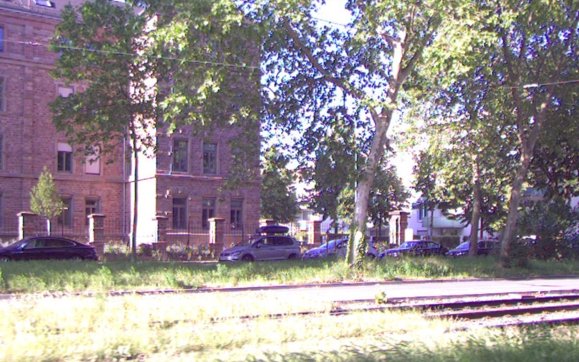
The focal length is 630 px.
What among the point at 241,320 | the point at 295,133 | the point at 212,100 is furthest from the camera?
the point at 295,133

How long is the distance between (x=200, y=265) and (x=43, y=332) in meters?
13.9

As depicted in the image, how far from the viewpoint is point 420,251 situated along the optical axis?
28.3 m

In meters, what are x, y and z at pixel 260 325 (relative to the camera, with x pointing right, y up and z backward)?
(-0.41, -1.93, -8.70)

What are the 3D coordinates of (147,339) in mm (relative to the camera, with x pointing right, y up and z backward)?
(-1722, -1844, -7398)

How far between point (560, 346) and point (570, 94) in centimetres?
3681

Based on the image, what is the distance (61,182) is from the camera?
43556 millimetres

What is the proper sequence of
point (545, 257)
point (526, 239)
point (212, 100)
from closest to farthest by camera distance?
point (212, 100) < point (545, 257) < point (526, 239)

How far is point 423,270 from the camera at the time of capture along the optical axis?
25.5m

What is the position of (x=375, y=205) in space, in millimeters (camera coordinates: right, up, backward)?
(9191, -2632, -70665)

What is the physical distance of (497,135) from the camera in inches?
1620

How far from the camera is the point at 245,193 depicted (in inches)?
1814

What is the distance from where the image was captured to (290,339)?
767 centimetres

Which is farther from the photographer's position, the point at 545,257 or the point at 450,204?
the point at 450,204

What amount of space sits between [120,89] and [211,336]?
19.9 metres

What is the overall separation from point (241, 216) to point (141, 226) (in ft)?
24.1

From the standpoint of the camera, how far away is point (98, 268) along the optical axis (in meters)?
19.2

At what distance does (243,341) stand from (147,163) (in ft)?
120

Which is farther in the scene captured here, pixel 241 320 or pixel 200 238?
pixel 200 238

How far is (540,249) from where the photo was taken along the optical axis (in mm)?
37469

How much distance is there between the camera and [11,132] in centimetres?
4181

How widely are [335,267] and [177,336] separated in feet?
52.1

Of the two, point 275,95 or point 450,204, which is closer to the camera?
point 275,95
